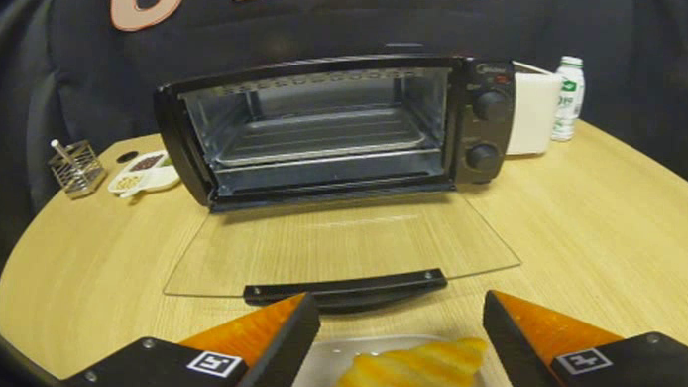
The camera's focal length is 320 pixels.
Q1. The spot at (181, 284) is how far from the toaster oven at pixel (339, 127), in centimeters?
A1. 27.9 cm.

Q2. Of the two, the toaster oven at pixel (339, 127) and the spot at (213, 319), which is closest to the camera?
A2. The spot at (213, 319).

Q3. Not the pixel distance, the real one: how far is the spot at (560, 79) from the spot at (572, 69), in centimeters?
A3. 10.4 cm.

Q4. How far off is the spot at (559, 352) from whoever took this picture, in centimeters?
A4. 7.6 cm.

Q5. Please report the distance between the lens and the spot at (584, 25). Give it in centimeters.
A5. 64.3 cm.

